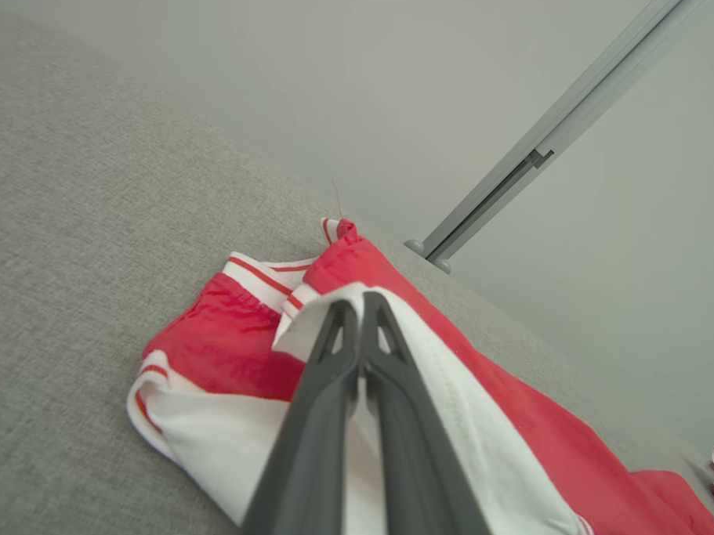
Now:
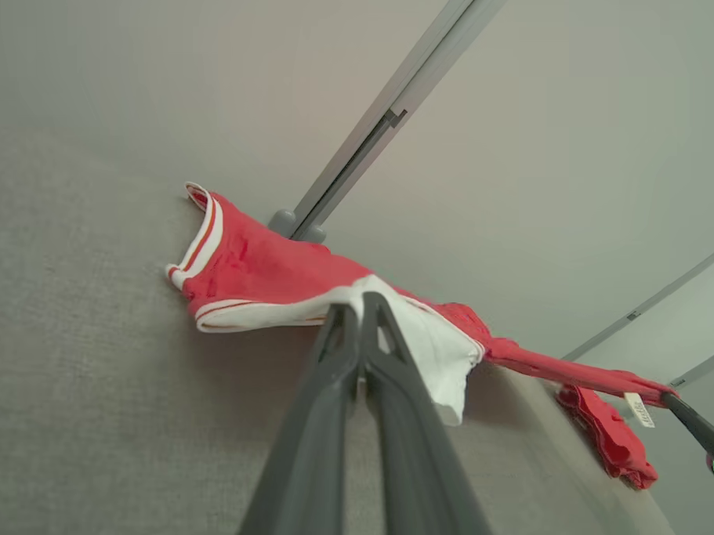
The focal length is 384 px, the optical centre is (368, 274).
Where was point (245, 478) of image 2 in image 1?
hidden
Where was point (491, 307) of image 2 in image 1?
[627, 380]
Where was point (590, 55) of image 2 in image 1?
out of view
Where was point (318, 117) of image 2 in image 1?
[462, 154]
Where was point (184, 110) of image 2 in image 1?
[346, 141]
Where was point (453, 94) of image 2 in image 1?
[604, 139]
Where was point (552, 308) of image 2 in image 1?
[705, 396]
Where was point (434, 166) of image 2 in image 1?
[576, 212]
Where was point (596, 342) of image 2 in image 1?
out of view
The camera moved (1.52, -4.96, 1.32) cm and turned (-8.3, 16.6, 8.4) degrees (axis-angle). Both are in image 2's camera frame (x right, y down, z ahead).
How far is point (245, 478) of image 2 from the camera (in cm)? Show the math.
Same point in image 1: hidden, so can't triangulate
Estimated depth ~ 18.6 cm
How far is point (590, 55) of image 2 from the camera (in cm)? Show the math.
Same point in image 1: out of view, so can't triangulate
Estimated depth ~ 63.7 cm
